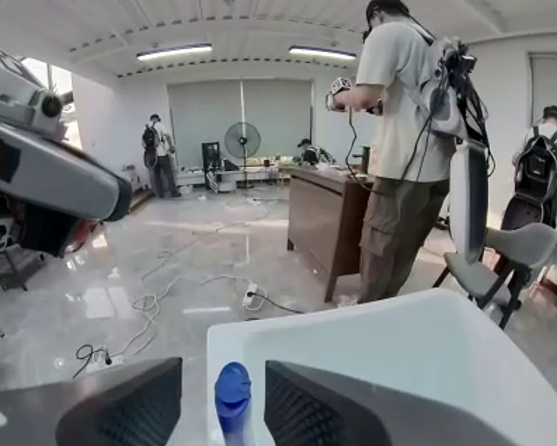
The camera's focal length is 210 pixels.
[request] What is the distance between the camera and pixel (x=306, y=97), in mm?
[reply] Its depth is about 4882 millimetres.
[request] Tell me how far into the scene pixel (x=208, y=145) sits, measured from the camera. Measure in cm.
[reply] Pixel (x=208, y=145) sits about 441.1 centimetres away.
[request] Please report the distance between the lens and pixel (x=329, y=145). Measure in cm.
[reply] Depth: 523.1 centimetres.
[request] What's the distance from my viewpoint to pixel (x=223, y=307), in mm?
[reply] Depth: 1221 millimetres.
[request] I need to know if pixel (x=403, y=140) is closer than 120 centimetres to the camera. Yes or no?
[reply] yes
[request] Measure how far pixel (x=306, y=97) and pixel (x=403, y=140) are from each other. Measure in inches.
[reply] ~191.7 inches
